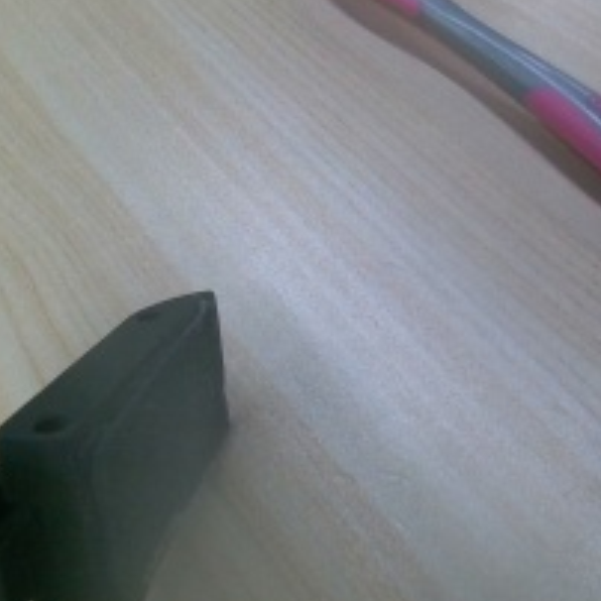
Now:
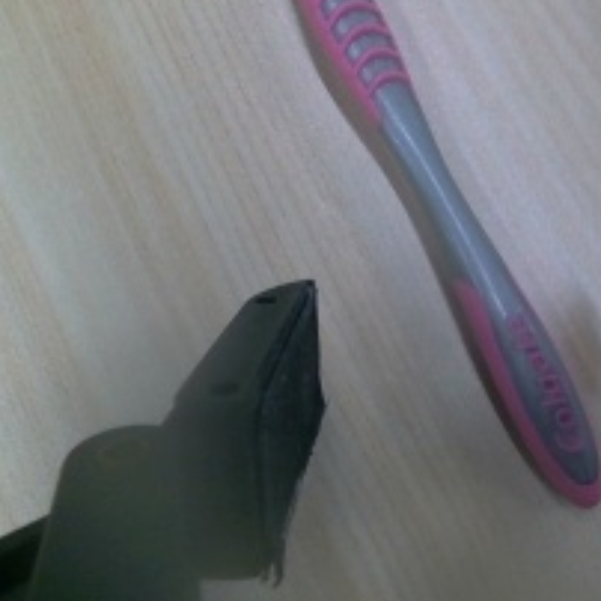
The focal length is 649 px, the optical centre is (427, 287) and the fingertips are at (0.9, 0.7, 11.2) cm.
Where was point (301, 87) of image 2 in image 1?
[341, 29]
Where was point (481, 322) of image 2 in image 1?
[557, 112]
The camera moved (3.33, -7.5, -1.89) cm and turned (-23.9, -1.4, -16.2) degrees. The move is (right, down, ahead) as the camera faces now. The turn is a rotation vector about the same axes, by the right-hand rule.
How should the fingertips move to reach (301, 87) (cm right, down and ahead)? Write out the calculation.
In image 1: (341, 29)
Lens distortion: small
With the camera's turn undone = (341, 29) rotated by (23.9, 1.4, 16.2) degrees = (479, -389)
Disparity in y = -389 - 87 = -476 px
Pixels from centre = -389 - 287 = -676 px
Depth = (focal length * move down - pixels from centre * move ahead) / disparity = (649 * (-7.5) - (-676) * (-1.89)) / (-476) = (-4867.5 - 1277.64) / (-476) = -6145.14 / (-476) = 12.9 cm
Right of the camera = (x - centre x) * depth / focal length = (301 - 427) * 12.9 / 649 = -2.5 cm
Down from the camera = (y - centre y) * depth / focal length = (87 - 287) * 12.9 / 649 = -4.0 cm
From the fingertips = (right, down, depth) - fingertips = (-2.5, -4.0, 12.9) - (0.9, 0.7, 11.2) = (-3.4, -4.7, 1.7) cm
Between the fingers? no
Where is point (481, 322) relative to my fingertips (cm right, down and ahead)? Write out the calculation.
In image 1: (557, 112)
Lens distortion: small
With the camera's turn undone = (557, 112) rotated by (23.9, 1.4, 16.2) degrees = (703, -174)
Disparity in y = -174 - 322 = -496 px
Pixels from centre = -174 - 287 = -461 px
Depth = (focal length * move down - pixels from centre * move ahead) / disparity = (649 * (-7.5) - (-461) * (-1.89)) / (-496) = (-4867.5 - 871.29) / (-496) = -5738.79 / (-496) = 11.6 cm
Right of the camera = (x - centre x) * depth / focal length = (481 - 427) * 11.6 / 649 = 1.0 cm
Down from the camera = (y - centre y) * depth / focal length = (322 - 287) * 11.6 / 649 = 0.6 cm
From the fingertips = (right, down, depth) - fingertips = (1.0, 0.6, 11.6) - (0.9, 0.7, 11.2) = (0.1, -0.1, 0.4) cm
Between the fingers? yes
